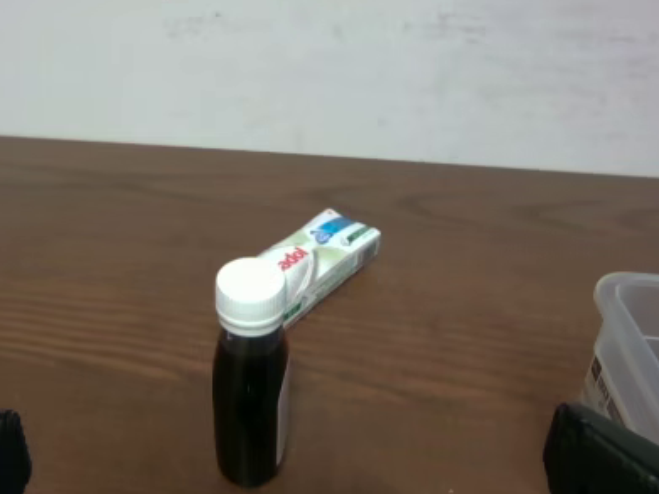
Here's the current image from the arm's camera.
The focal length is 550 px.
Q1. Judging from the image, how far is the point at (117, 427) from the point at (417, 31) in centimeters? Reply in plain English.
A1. The vector from the point at (117, 427) to the point at (417, 31) has a length of 45.1 centimetres.

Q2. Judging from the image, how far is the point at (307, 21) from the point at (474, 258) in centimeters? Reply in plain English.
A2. The vector from the point at (307, 21) to the point at (474, 258) has a length of 28.6 centimetres.

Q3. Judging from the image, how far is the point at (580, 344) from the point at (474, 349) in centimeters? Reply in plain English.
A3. The vector from the point at (580, 344) to the point at (474, 349) has a length of 7.3 centimetres.

